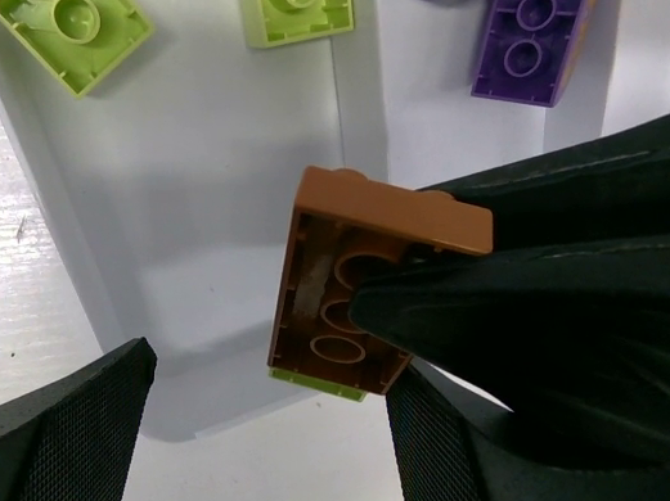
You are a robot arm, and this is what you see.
Input: Moving at the same steady speed straight from the camera, which could the gripper reach first, the orange-brown lego at pixel (356, 226) or the purple brick at pixel (539, 14)?
Output: The orange-brown lego.
Input: Someone named the side of the purple brick at pixel (539, 14) that the lime green lego at pixel (288, 9) is on and got it right. Which side did they name, right or left?
Output: Left.
Input: Which side of the lime green lego at pixel (288, 9), left or right, should a spoon go if it must sit between the lime green lego at pixel (288, 9) and the purple brick at pixel (539, 14) in the picture?
Output: Right.
Input: Suppose two copies of the white tray at pixel (165, 175) slid sideways at the same speed in opposite directions. Which way, left or right, is the one that exits the photo first going?
Output: Left.
